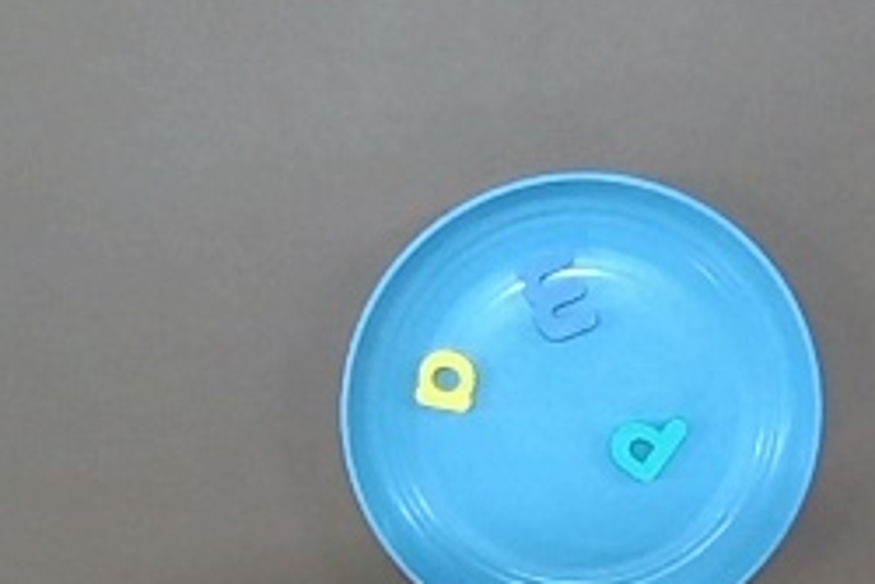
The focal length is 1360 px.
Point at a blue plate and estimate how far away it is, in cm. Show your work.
Position in the image: (579, 382)
Edge pixels: (344, 409), (820, 409)
Apparent size = 820 - 344 = 476 px
Actual size ~ 19.6 cm
Depth = focal length * actual size / apparent size = 1360 * 19.6 / 476 = 56.0 cm
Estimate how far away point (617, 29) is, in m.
0.557
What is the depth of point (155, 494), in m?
0.590
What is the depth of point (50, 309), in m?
0.576
